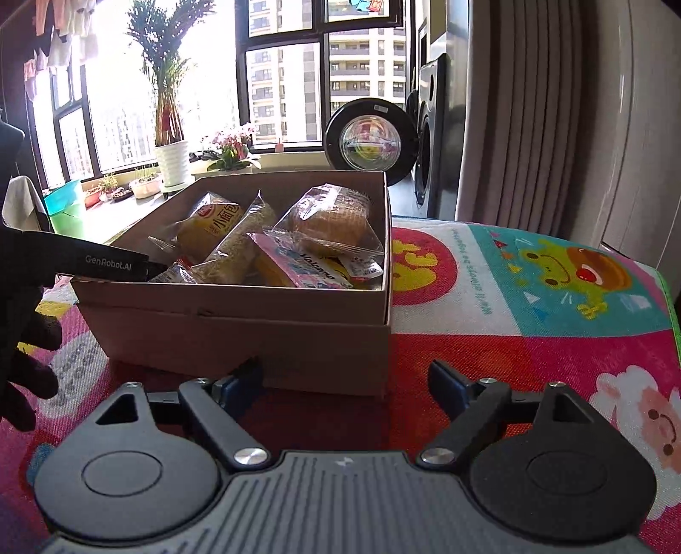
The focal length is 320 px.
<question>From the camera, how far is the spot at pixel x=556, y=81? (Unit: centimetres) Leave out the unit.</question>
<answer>46.4</answer>
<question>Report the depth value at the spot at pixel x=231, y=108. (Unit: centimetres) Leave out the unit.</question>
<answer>214.6</answer>
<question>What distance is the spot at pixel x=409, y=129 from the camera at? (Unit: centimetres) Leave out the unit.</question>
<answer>142.0</answer>
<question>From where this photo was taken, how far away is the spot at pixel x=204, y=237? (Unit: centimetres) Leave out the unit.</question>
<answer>23.4</answer>
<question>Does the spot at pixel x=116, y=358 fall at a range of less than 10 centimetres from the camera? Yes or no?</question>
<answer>no</answer>
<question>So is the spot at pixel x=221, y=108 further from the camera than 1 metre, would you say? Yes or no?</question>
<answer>yes</answer>
